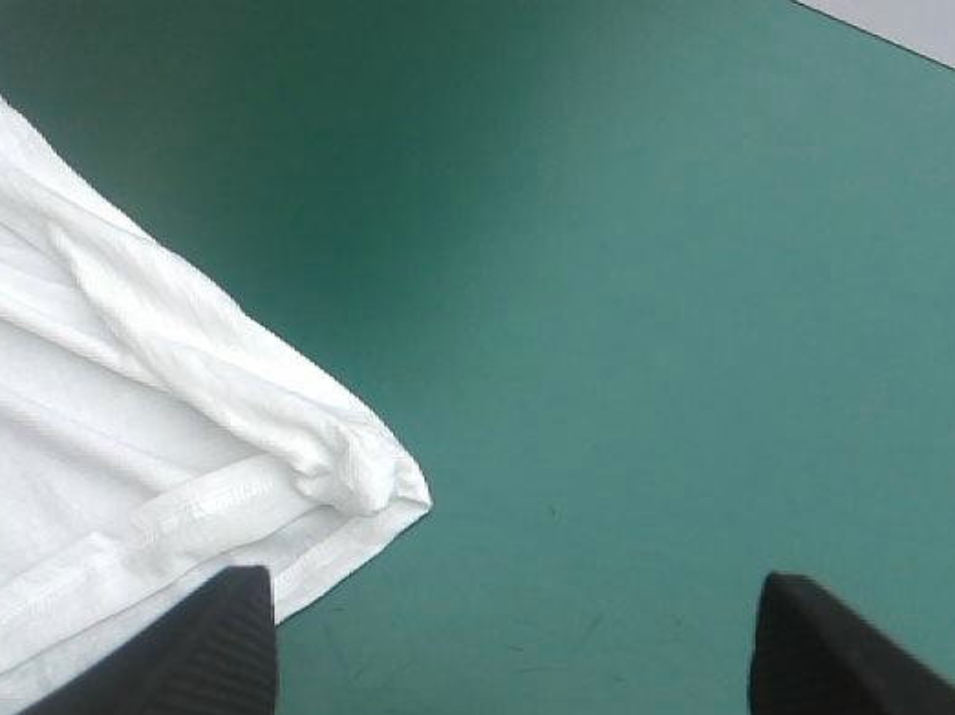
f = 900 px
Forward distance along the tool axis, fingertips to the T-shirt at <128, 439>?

27.3 centimeters

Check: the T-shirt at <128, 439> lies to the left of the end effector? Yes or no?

yes

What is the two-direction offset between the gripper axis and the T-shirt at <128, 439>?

left by 17.3 centimeters; down by 9.0 centimeters

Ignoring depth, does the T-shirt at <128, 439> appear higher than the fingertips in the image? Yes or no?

yes

